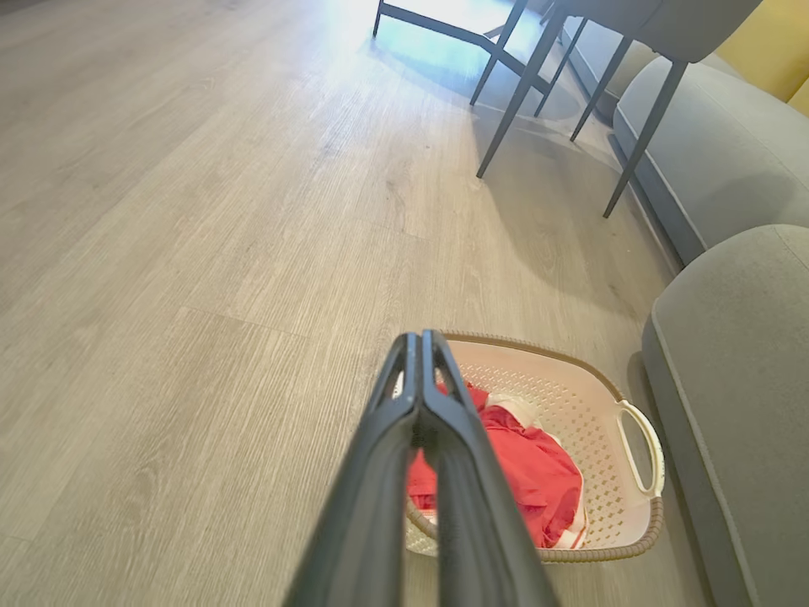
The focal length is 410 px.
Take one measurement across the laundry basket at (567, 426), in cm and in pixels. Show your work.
Actual size: about 24.0 cm
Opposite edges: (532, 345), (625, 557)
Apparent size = sqrt((625 - 532)^2 + (557 - 345)^2) = 232 px
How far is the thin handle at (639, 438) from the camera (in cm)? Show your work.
Actual size: about 10.5 cm
Opposite edges: (626, 400), (659, 495)
Apparent size = sqrt((659 - 626)^2 + (495 - 400)^2) = 101 px
Distance = focal length * actual size / apparent size = 410 * 10.5 / 101 = 42.6 cm
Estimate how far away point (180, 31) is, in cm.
115.5
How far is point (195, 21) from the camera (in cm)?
122.1
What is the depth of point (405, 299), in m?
0.72
